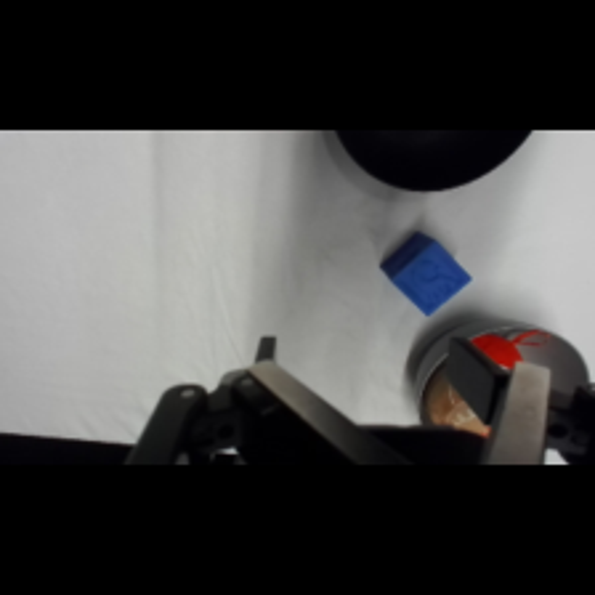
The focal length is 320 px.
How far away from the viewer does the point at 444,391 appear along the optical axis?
0.35 meters

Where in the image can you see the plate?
[444,365]

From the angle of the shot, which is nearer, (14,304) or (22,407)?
(14,304)

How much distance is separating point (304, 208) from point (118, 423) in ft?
1.25

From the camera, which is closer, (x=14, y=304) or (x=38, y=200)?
(x=38, y=200)

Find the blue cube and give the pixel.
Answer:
[426, 272]

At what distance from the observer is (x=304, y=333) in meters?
0.39

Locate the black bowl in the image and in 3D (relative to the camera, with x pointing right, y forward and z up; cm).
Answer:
(426,158), at (11.9, 30.0, 13.4)

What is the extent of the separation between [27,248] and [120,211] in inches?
4.71

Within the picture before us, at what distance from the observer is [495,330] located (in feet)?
1.12

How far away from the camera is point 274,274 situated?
36.2 cm

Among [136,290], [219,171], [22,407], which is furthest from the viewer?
[22,407]

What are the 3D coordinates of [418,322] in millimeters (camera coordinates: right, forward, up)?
(141, 377, -25)

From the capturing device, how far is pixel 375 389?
409 mm

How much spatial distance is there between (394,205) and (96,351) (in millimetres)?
393

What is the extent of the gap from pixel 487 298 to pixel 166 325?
37.6 centimetres

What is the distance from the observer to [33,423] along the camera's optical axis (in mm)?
441

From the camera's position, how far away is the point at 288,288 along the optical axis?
1.203 ft

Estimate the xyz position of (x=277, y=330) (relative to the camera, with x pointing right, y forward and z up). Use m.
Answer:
(-0.025, 0.385, -0.035)

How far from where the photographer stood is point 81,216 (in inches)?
13.61
